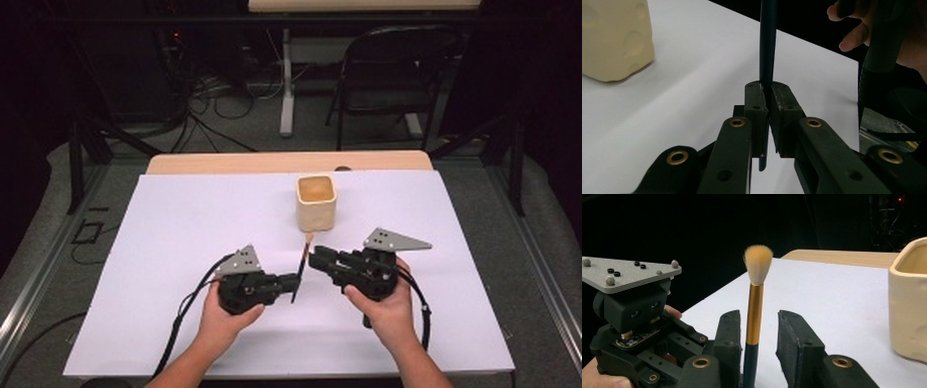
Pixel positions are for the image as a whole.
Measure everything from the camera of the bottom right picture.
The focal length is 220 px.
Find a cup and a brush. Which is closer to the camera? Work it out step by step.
Cup: at (926, 300), depth: about 18.8 cm
Brush: at (755, 315), depth: about 9.7 cm
Compare the depths: 9.7 < 18.8
Answer: brush
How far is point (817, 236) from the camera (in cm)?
160.0
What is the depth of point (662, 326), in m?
0.19
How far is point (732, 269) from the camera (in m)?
1.43
